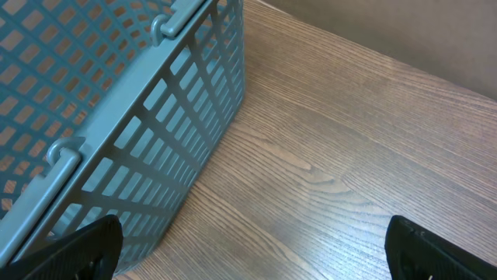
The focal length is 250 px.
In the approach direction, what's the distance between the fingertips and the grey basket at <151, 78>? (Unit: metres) approx. 0.091 metres
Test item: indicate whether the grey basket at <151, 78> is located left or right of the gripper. left
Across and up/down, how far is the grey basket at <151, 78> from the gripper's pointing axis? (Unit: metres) 0.062 metres left, 0.037 metres up
